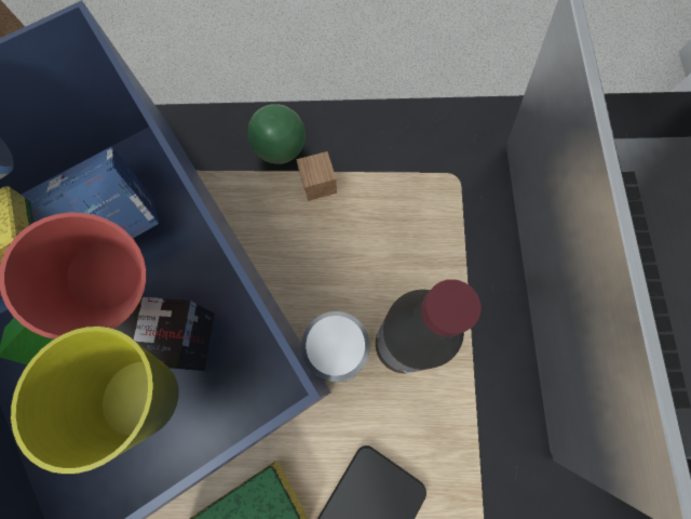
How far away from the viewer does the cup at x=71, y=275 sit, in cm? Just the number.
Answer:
37.4
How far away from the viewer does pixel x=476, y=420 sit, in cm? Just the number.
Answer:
43.0
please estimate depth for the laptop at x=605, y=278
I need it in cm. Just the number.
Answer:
27.5
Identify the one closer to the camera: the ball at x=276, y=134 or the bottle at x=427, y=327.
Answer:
bottle
